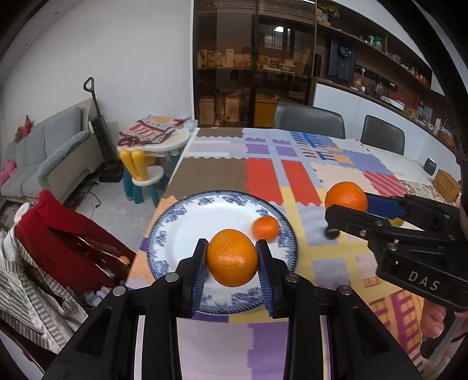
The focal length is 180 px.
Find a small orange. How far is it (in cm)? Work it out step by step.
Position in the image: (265, 228)
Edges: (251, 226), (279, 231)
Size in pixels = √((279 - 251)² + (231 - 226)²) = 28 px
True size ≈ 4.0 cm
Distance = focal length × true size / size in pixels = 180 × 4.0 / 28 = 25.7 cm
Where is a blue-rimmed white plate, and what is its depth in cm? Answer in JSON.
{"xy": [187, 231], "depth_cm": 26.9}
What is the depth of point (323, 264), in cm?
23.1
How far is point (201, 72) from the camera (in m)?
1.032
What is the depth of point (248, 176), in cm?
39.7
